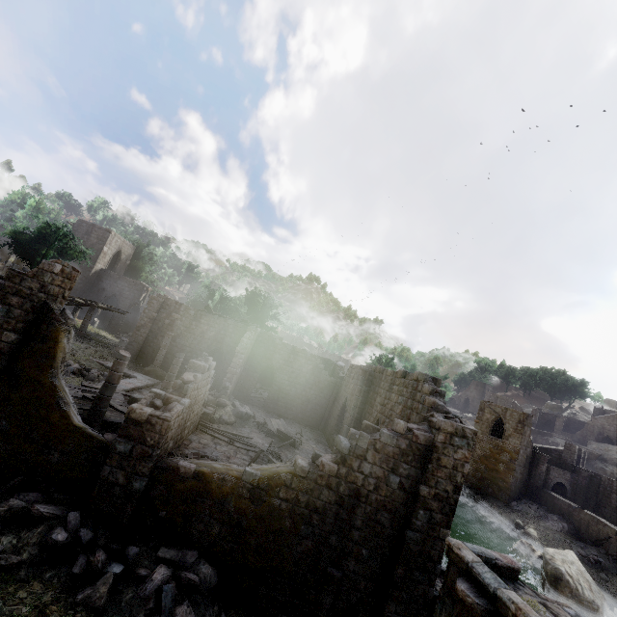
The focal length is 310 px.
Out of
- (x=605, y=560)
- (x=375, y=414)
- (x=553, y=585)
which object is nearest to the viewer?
(x=375, y=414)

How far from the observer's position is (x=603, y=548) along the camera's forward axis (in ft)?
97.6

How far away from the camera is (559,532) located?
3238cm

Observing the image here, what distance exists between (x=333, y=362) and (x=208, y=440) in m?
22.6

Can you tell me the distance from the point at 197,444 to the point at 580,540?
135 ft

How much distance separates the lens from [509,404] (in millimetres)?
75812

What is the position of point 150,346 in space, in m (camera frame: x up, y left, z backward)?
(-3.61, 14.93, -29.22)

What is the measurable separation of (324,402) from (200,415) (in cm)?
1536

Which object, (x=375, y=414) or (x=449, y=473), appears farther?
(x=375, y=414)

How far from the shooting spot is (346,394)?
82.3 ft

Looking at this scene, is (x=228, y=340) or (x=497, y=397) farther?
(x=497, y=397)

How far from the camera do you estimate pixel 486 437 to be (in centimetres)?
4209

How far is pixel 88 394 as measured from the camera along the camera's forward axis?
49.4 feet

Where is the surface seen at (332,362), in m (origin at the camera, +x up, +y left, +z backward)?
(-6.51, -2.87, -37.53)

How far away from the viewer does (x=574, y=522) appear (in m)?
33.1

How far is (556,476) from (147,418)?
51.8 m

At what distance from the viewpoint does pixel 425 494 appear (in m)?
10.0

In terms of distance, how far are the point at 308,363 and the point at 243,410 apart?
9.75 meters

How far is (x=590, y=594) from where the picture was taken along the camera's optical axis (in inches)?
875

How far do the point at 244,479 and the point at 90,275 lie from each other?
116 feet

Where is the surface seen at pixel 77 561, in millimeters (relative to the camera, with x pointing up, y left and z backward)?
(-6518, 5947, -7945)

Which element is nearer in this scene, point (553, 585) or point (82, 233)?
point (553, 585)

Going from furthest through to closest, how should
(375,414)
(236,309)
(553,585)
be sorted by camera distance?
(236,309)
(553,585)
(375,414)
